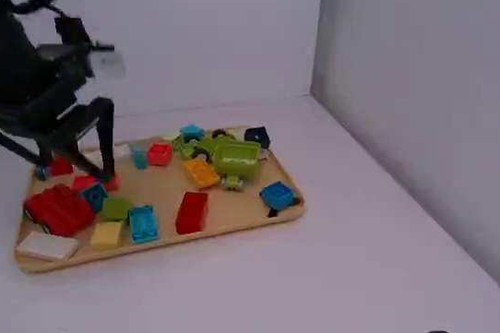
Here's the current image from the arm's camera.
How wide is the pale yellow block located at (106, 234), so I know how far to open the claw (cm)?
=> 3.4 centimetres
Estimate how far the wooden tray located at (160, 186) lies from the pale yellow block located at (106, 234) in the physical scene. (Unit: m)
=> 0.131 metres
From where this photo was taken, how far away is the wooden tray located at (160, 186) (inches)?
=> 21.6 inches
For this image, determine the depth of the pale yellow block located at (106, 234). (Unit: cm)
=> 44.3 centimetres
